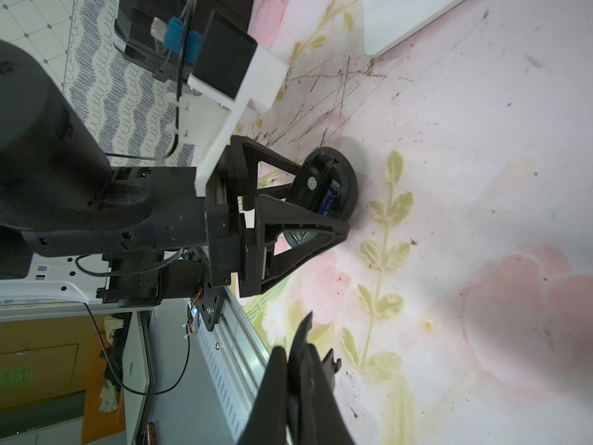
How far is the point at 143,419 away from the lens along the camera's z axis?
2.014 feet

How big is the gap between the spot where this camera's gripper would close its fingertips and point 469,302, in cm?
11.2

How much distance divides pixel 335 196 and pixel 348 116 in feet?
0.26

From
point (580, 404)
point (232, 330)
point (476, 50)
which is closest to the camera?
point (580, 404)

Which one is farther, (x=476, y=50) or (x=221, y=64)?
(x=476, y=50)

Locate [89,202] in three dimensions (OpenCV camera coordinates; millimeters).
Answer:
(-110, -10, 129)

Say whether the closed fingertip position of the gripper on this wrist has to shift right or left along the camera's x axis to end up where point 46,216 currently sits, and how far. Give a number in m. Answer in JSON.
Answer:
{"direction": "left", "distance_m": 0.116}

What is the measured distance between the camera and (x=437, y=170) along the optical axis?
166mm

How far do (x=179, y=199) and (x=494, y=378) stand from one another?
0.20 metres

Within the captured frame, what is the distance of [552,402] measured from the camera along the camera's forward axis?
0.12 metres

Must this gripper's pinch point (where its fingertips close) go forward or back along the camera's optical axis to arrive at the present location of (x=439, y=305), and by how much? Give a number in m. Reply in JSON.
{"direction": "forward", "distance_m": 0.061}

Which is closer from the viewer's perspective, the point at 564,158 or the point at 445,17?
the point at 564,158

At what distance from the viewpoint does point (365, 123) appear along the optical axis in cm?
21.5

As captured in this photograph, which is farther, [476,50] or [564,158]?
[476,50]

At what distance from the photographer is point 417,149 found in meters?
0.18

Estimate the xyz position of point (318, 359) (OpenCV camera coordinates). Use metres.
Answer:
(0.007, 0.043, 0.085)

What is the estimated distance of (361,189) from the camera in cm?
21.2

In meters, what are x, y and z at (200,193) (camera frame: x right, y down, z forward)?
(-0.064, -0.018, 0.165)

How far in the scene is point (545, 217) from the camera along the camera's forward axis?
0.409 feet

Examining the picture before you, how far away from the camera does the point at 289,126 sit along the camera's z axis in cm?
30.3

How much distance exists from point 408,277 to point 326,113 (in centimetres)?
16.7

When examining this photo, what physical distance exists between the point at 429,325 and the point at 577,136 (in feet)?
0.38

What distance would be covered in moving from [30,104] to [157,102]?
0.58 m

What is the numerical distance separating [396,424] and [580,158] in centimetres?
17.5

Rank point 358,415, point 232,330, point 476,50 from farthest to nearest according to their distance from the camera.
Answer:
point 232,330
point 358,415
point 476,50

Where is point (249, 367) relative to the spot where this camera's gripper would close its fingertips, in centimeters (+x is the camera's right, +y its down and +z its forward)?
(-5.8, 12.1, 21.9)

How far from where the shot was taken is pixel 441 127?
0.545 feet
